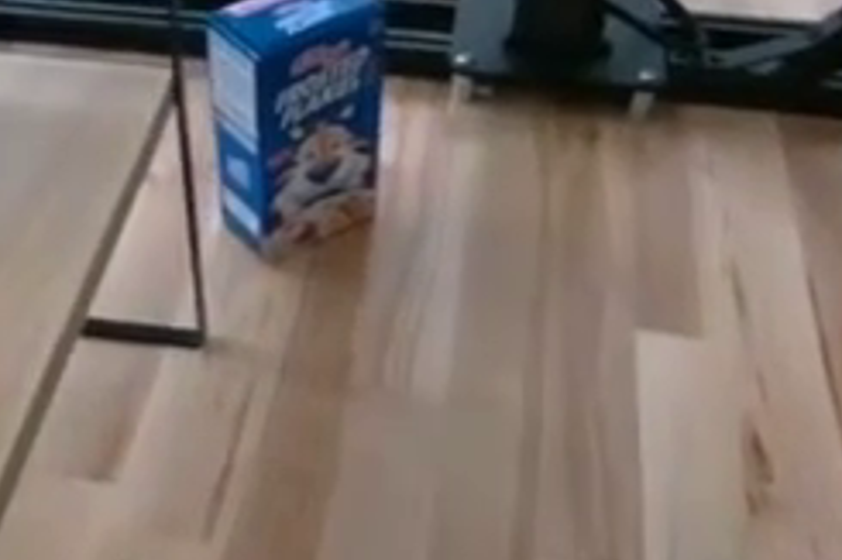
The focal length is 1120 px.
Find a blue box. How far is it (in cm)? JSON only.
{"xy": [293, 42], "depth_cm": 48.8}
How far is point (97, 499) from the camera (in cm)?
47.4
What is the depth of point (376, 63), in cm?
52.5
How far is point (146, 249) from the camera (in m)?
0.577
